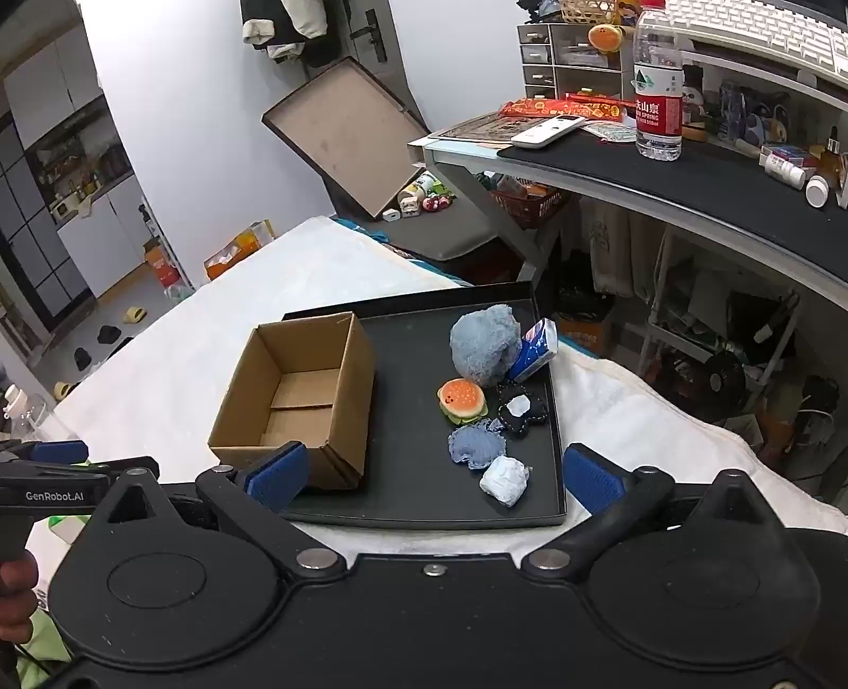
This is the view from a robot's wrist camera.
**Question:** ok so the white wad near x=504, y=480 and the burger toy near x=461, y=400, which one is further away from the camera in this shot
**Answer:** the burger toy

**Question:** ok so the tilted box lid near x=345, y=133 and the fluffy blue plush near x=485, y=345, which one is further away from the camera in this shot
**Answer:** the tilted box lid

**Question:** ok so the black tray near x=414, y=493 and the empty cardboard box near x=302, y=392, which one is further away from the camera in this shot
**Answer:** the empty cardboard box

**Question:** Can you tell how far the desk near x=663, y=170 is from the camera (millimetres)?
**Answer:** 364 mm

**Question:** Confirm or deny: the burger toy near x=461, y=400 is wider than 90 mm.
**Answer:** nope

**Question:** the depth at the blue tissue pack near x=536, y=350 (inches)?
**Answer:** 17.4 in

